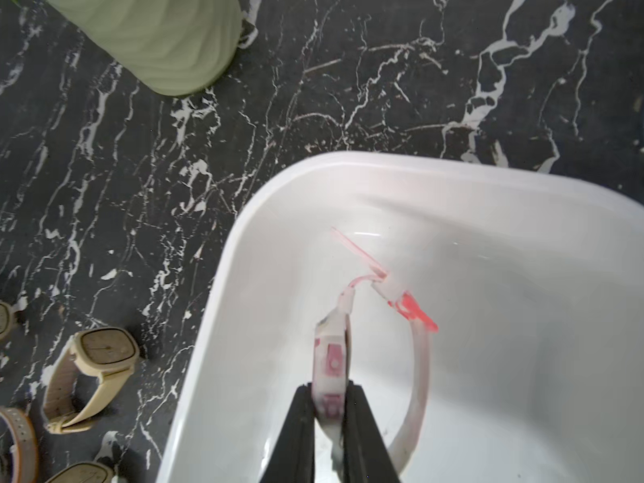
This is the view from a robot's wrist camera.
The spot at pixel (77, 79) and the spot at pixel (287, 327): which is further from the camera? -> spot at pixel (77, 79)
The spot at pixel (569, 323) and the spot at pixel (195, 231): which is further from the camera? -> spot at pixel (195, 231)
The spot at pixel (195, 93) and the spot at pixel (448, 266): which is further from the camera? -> spot at pixel (195, 93)
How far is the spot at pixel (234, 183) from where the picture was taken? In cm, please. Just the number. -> 21.3
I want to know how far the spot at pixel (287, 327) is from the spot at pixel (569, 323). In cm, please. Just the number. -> 14.1
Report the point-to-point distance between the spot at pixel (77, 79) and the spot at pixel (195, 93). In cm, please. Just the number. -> 15.7
